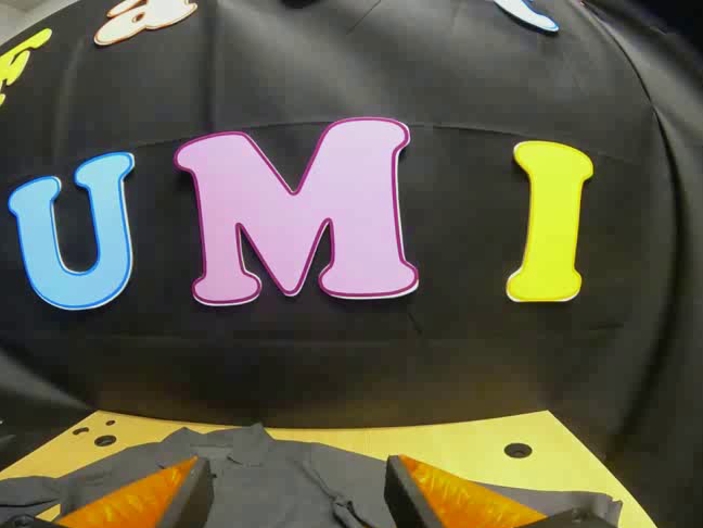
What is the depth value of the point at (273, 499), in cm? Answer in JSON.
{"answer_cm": 36.2}
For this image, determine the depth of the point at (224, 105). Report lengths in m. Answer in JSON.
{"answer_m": 0.466}
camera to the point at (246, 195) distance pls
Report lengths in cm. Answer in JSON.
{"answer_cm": 49.2}
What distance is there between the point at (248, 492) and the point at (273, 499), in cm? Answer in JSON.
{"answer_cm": 4.1}
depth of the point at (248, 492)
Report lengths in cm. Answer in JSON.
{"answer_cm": 37.4}
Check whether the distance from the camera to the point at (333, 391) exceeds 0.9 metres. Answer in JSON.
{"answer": false}
